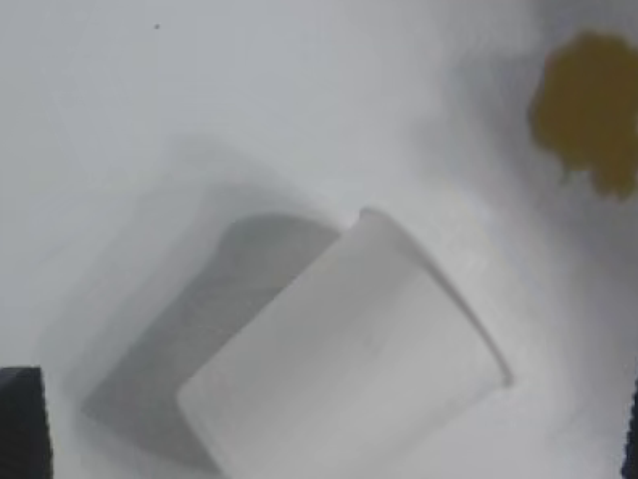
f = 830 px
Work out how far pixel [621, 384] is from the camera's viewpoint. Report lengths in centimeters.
approximately 29.9 centimeters
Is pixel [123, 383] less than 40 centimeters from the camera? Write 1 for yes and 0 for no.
1
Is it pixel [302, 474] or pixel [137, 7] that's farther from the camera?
pixel [137, 7]
